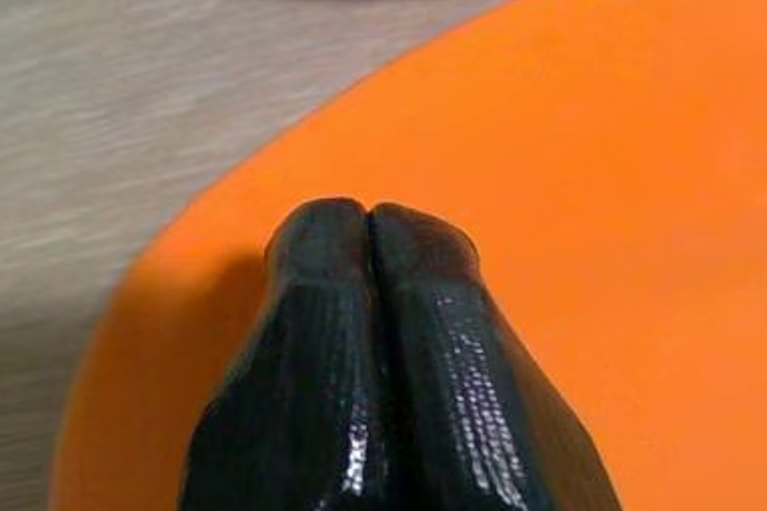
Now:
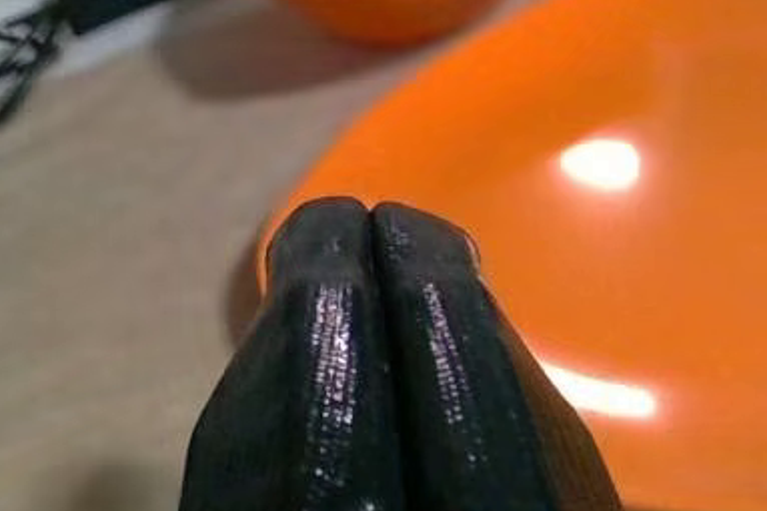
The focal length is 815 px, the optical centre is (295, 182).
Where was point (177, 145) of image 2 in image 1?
[167, 42]
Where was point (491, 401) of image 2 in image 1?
on the gripper
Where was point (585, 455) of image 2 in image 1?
on the gripper
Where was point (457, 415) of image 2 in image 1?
on the gripper
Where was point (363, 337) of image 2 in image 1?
on the gripper
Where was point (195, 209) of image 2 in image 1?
[144, 165]
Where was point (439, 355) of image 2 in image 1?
on the gripper
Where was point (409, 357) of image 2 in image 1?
on the gripper
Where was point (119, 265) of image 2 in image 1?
out of view
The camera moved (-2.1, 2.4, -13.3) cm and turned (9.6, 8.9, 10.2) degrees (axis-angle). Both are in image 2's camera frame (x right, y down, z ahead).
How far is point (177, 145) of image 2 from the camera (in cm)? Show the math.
Same point in image 1: (167, 42)
Lens distortion: small
Corrected for the turn = (167, 42) rotated by (-9.6, -8.9, -10.2) degrees = (24, 214)
Shift in x = 24 - 177 = -153 px
Pixels from centre = 24 - 295 = -271 px
Depth = (focal length * move right - pixels from centre * move ahead) / shift = (815 * (-2.1) - (-271) * (-13.3)) / (-153) = (-1711.5 - 3604.3) / (-153) = -5315.8 / (-153) = 34.7 cm
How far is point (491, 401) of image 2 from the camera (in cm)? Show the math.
Same point in image 1: it moves with the camera, so can't triangulate
Estimated depth ~ 6.4 cm
